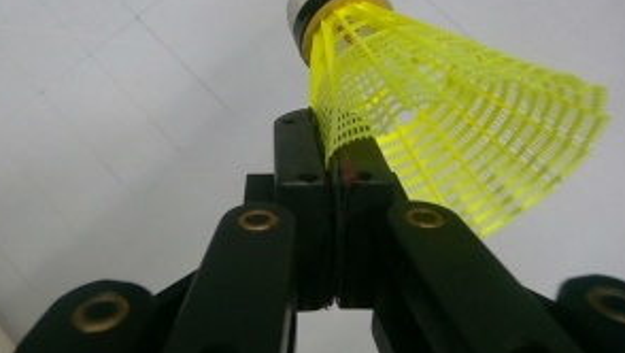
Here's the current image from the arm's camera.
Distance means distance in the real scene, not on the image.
Point x=156, y=271 and point x=602, y=39 are 0.260m apart.
Point x=203, y=145 and point x=188, y=228 are 0.041m apart.
Point x=615, y=105 and point x=109, y=203 are 0.260m apart.
Measured from the camera, the farther of point x=109, y=203 and point x=105, y=347 is point x=109, y=203.
The camera is separated from point x=602, y=39 by 0.255m.
